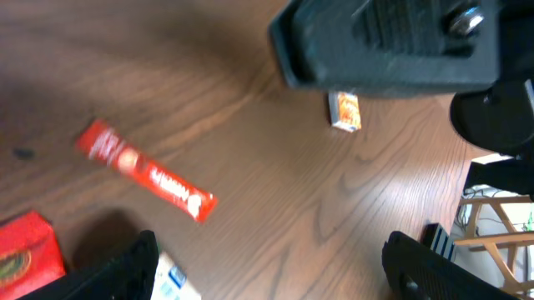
### From the wrist camera's view, which side of the red pouch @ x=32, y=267 faces toward the gripper: left or right?
right

### From the camera's view, does the red pouch add to the count of things on the gripper's right side?
no

